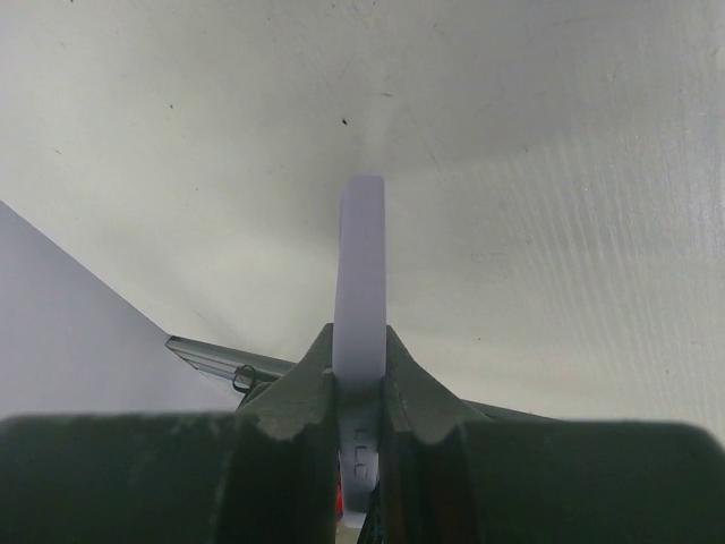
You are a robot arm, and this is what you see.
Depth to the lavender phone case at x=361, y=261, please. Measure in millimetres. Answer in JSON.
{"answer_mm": 102}

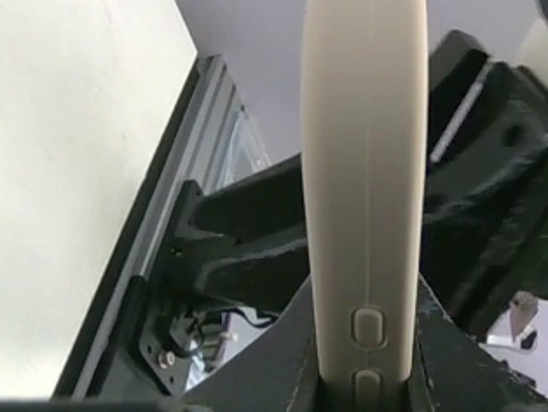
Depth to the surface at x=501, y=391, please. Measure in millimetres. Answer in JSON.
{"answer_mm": 78}

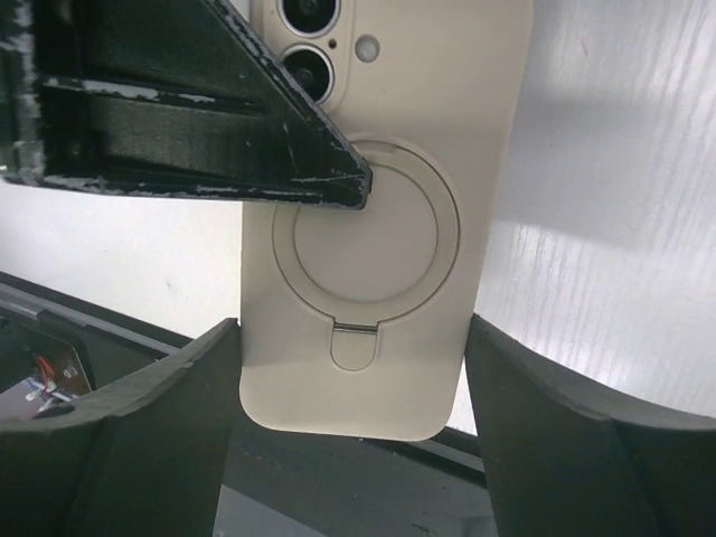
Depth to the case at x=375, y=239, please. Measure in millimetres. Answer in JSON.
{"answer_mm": 128}

